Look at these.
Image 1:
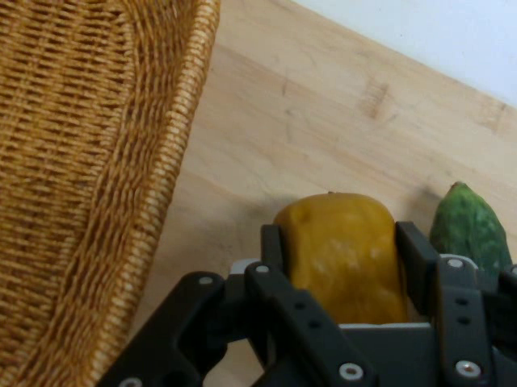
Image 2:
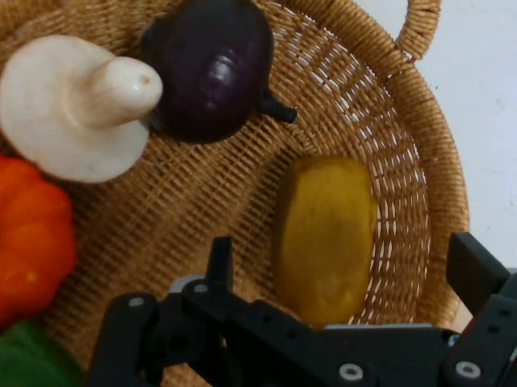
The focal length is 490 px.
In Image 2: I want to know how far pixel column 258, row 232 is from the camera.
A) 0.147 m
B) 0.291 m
B
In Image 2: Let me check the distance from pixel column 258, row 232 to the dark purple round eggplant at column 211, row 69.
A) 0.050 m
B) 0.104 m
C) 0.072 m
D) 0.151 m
B
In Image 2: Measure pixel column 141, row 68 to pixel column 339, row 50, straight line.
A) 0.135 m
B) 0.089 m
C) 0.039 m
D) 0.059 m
A
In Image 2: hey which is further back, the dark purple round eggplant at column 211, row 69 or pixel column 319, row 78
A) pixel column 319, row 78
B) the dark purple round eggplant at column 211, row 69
A
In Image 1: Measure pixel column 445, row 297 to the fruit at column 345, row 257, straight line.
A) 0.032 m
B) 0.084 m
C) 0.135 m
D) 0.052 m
D
